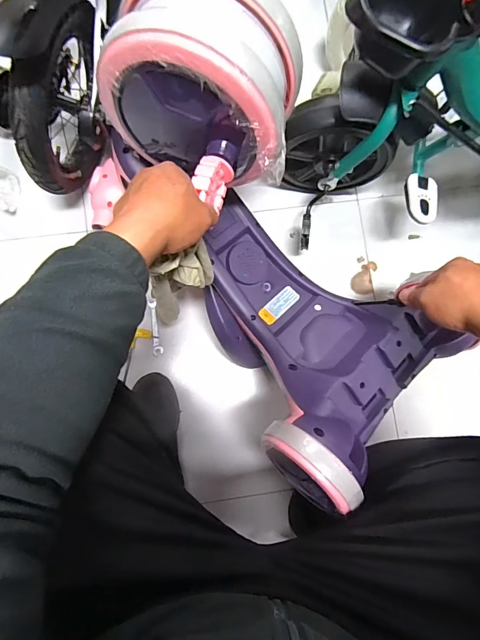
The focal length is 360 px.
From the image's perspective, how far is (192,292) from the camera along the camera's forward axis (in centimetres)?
76.0

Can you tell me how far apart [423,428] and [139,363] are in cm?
61.9

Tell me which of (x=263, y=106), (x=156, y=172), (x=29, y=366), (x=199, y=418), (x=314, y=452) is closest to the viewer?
(x=29, y=366)

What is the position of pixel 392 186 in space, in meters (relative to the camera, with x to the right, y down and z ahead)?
(0.332, -0.289, 0.837)

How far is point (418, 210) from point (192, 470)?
0.654m

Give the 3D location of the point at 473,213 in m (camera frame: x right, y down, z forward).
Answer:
(0.523, -0.234, 0.868)

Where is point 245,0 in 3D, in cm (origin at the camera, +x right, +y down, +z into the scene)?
(0.4, -30.5, 36.9)

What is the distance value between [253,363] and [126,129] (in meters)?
0.408

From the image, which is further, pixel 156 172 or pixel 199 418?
pixel 199 418

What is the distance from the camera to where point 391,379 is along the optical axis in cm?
55.5

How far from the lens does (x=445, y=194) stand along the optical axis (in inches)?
33.44

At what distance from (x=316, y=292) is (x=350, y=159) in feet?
0.754

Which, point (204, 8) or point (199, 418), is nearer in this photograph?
point (204, 8)

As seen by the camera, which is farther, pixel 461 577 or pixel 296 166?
pixel 296 166

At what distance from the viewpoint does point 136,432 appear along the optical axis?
35.1 cm

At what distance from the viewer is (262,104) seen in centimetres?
38.1

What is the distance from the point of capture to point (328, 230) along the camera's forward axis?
2.686 ft

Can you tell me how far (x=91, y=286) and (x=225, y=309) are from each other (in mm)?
376

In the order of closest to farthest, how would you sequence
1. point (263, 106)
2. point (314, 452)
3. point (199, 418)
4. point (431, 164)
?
point (263, 106), point (314, 452), point (199, 418), point (431, 164)

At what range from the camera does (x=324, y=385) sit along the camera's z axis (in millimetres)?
518

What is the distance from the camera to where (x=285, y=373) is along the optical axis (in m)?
0.557

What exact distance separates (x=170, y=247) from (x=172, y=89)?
176mm

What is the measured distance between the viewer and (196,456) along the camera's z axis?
72.0cm
